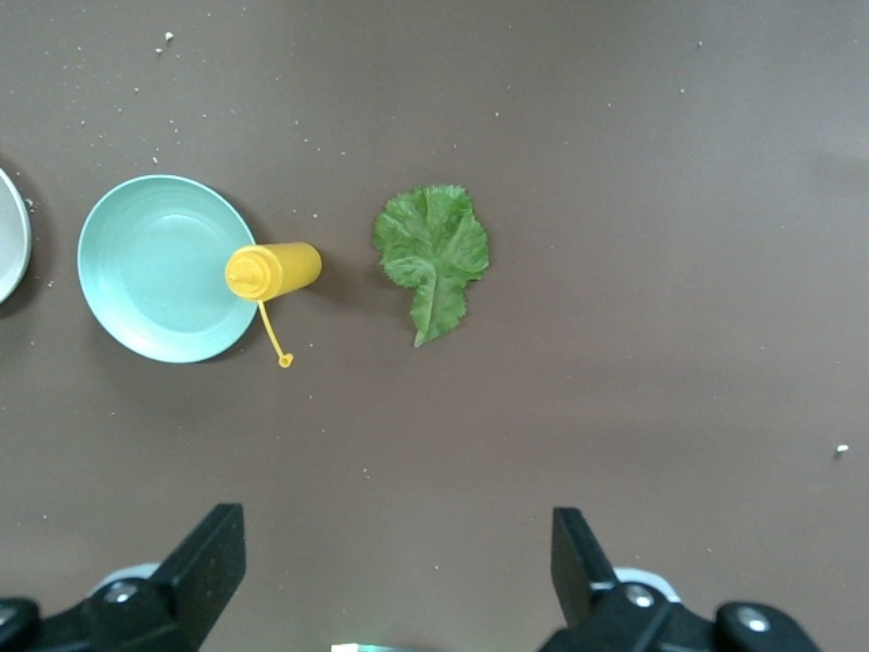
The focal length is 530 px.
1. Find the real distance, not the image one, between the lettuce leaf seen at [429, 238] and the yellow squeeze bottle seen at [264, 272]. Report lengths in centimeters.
Around 19.2 cm.
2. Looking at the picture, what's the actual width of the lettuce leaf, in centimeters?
Around 10.8 cm.
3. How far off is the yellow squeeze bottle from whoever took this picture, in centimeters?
Around 41.8 cm.
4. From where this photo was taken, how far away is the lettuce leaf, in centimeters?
Around 55.1 cm.
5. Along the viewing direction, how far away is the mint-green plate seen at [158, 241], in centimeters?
Around 56.6 cm.
